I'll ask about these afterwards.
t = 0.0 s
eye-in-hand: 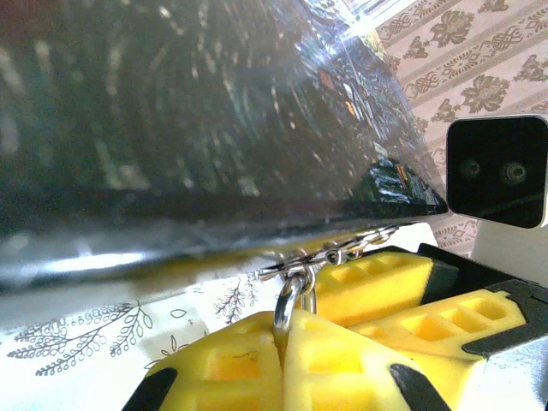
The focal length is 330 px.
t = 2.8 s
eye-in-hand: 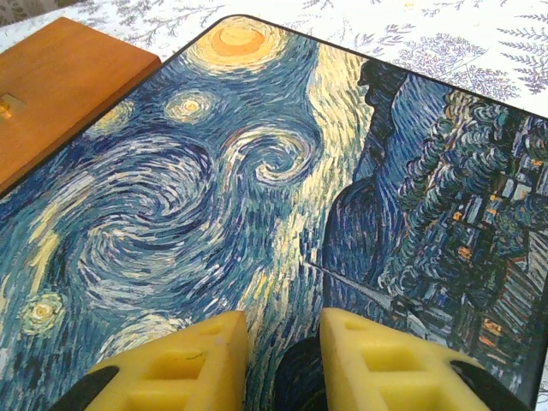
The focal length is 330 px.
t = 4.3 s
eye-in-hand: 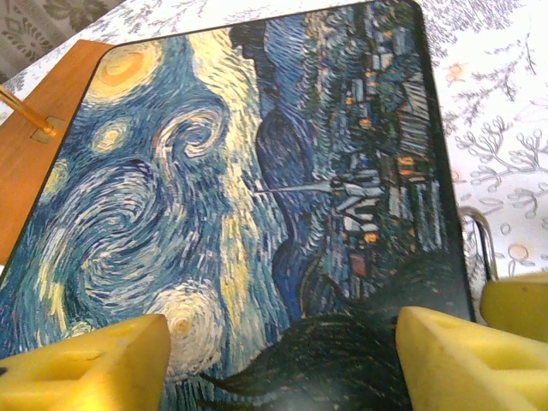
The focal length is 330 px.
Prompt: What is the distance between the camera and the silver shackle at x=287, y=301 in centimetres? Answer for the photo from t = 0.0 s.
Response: The silver shackle at x=287, y=301 sits about 8.1 cm away.

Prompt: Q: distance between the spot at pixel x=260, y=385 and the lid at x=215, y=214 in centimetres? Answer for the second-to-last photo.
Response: Around 5.4 cm, point to point.

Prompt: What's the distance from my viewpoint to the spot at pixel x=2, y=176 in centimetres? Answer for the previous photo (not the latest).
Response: Roughly 21.0 cm.

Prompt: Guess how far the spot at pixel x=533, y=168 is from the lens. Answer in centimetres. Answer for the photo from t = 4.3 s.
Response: It's 19.2 cm away.

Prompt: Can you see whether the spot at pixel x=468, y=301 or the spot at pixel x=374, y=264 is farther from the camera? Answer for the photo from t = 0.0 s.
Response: The spot at pixel x=374, y=264 is more distant.

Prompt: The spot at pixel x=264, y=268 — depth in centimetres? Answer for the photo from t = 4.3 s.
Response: 11.2 cm, roughly.

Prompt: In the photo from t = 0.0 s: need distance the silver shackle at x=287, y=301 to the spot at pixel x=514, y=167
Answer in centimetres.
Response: About 10.3 cm apart.

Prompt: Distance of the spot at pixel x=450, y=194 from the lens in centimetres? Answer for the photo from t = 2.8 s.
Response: About 11.4 cm from the camera.

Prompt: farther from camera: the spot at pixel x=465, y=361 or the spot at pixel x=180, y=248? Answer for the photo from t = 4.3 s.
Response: It's the spot at pixel x=180, y=248.

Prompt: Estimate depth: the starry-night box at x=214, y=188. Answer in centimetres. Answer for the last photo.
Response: Close to 13.2 cm.

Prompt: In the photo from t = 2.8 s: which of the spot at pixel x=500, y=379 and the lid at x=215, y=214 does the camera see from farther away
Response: The lid at x=215, y=214 is the more distant one.

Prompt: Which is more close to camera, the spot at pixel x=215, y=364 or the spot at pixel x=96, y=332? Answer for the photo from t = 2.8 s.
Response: The spot at pixel x=215, y=364.

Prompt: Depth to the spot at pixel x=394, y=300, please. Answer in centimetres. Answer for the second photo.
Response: It's 9.6 cm away.

